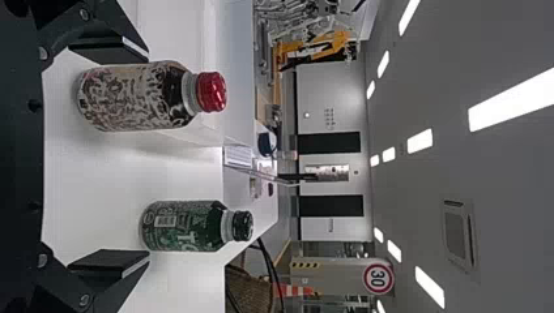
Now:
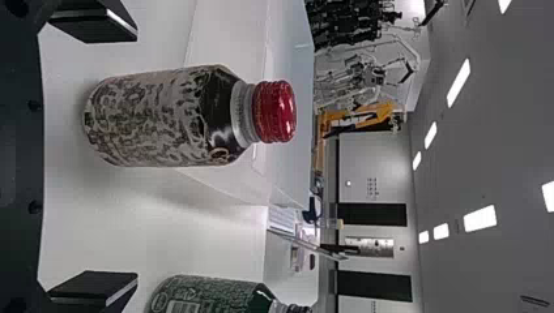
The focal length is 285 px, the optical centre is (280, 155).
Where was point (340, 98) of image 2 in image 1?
[294, 28]
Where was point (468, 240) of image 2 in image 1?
[410, 161]
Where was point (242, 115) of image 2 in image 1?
[189, 96]
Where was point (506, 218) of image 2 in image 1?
[440, 139]
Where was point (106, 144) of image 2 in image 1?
[99, 119]
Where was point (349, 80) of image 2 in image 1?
[302, 9]
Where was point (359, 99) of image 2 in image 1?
[314, 29]
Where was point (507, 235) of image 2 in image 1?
[441, 154]
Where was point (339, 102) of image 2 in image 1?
[293, 32]
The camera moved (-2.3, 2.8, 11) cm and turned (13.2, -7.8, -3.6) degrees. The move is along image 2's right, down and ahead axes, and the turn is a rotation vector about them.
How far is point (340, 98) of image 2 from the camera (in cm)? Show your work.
Match in image 1: (294, 28)
Lens distortion: small
Corrected for the turn = (294, 28) rotated by (-13.2, 7.8, 3.6) degrees = (337, 101)
Parallax in x = 337 - 340 = -3 px, too small to triangulate
Depth by eye ~ 438.1 cm
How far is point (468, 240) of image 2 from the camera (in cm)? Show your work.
Match in image 1: (410, 161)
Lens distortion: small
Corrected for the turn = (410, 161) rotated by (-13.2, 7.8, 3.6) degrees = (464, 242)
Parallax in x = 464 - 468 = -4 px, too small to triangulate
Depth by eye ~ 419.3 cm
